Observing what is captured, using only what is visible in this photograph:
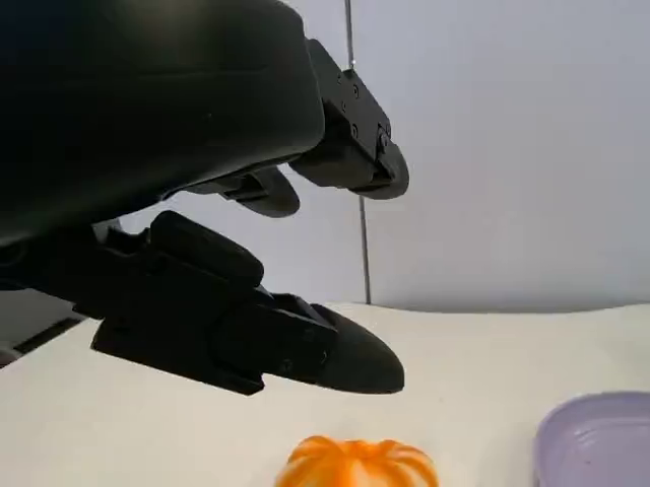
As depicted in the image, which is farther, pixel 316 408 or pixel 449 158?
pixel 449 158

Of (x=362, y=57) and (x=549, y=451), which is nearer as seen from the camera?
(x=549, y=451)

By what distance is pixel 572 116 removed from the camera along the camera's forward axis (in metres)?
0.45

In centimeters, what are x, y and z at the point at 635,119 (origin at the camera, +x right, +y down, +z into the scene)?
(34.1, -14.2, 44.2)

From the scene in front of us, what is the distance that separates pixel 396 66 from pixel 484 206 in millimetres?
207

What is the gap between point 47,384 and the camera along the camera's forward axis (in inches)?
18.97

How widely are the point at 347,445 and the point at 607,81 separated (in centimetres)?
46.2

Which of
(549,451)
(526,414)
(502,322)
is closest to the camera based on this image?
(549,451)

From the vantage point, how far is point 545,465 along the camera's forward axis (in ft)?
0.93

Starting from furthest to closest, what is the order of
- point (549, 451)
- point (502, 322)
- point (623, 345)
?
point (502, 322) > point (623, 345) > point (549, 451)

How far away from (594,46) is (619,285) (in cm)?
30.0

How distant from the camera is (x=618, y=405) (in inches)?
12.53

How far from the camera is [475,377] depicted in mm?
416

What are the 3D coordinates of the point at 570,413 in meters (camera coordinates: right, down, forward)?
(0.191, 0.135, 0.315)

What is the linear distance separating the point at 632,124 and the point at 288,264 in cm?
46.4

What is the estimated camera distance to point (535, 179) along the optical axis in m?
0.49

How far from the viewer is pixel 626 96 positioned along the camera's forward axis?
0.44 meters

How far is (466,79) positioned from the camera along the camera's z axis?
18.22 inches

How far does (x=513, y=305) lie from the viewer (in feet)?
1.83

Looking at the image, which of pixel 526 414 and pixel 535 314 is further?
pixel 535 314

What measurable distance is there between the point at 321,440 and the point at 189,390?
21.2cm

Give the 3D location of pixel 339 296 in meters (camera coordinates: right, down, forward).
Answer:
(0.014, 0.079, 0.611)

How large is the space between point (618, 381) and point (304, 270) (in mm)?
400
